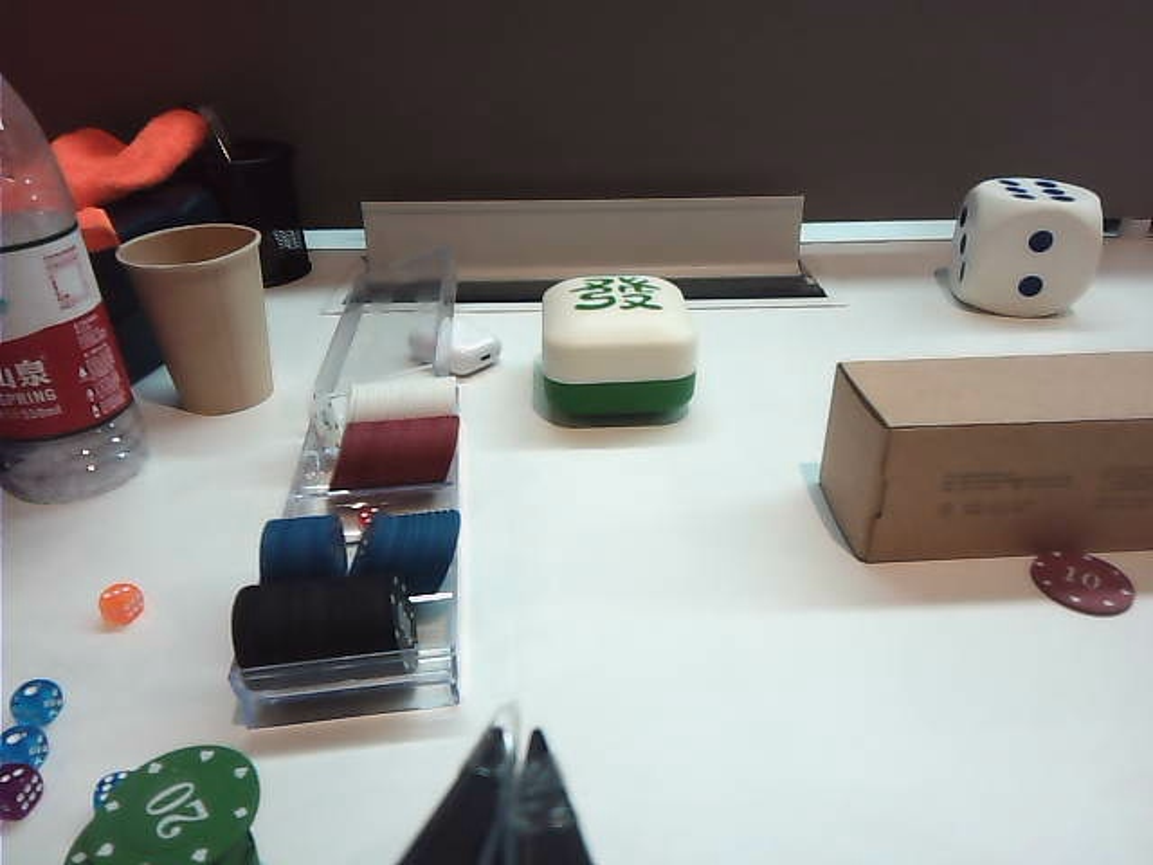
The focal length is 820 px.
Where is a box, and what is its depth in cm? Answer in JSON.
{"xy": [989, 451], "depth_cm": 33.2}
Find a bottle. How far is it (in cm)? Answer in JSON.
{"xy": [54, 325], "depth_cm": 36.4}
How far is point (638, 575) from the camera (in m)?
0.349
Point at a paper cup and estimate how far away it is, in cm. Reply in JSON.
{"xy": [197, 318], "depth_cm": 44.3}
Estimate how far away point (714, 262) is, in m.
0.702
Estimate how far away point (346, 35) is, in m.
0.640
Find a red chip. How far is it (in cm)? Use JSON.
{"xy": [1081, 582], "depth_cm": 33.9}
